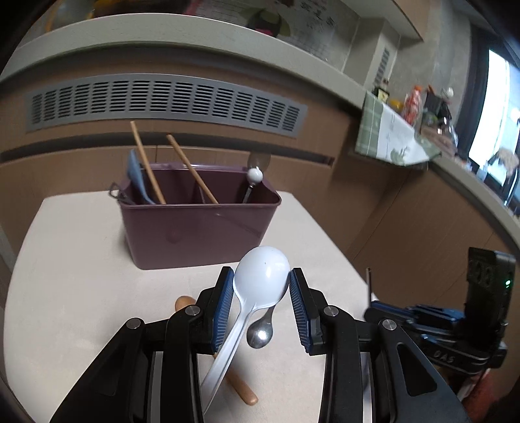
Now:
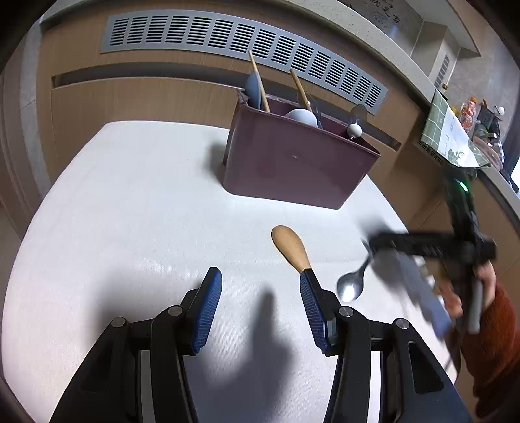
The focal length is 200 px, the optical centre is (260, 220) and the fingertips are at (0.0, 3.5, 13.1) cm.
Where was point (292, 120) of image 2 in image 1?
[170, 206]
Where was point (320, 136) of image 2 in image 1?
[204, 209]
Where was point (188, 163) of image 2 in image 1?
[104, 243]
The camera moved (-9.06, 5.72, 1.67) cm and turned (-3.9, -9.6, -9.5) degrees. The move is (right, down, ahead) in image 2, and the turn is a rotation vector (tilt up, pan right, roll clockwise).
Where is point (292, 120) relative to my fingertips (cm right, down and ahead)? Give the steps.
In image 1: (170, 206)
Lens distortion: too large to triangulate
Depth by eye ≈ 17.1 cm
Right of the camera ≈ 3.0 cm
Down from the camera ≈ -9.3 cm
From the fingertips = (right, down, depth) − fingertips = (3.0, -9.3, 17.1) − (0.0, 3.5, 13.1) = (3.0, -12.8, 4.0) cm
Would closing now pinch that exact spot? no
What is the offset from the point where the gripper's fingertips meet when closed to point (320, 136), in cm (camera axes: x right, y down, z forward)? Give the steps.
In image 1: (204, 209)
Lens distortion: too large to triangulate
Depth by eye ≈ 18.7 cm
Right of the camera ≈ 6.2 cm
Down from the camera ≈ -8.6 cm
From the fingertips = (right, down, depth) − fingertips = (6.2, -8.6, 18.7) − (0.0, 3.5, 13.1) = (6.2, -12.1, 5.6) cm
Would closing now pinch that exact spot? no
